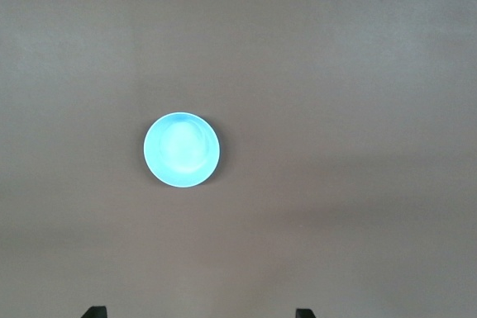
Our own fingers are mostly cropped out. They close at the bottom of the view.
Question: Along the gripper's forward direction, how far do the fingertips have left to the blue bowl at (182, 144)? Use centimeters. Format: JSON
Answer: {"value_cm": 40.0}

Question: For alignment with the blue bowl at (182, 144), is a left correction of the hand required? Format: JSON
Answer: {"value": true}

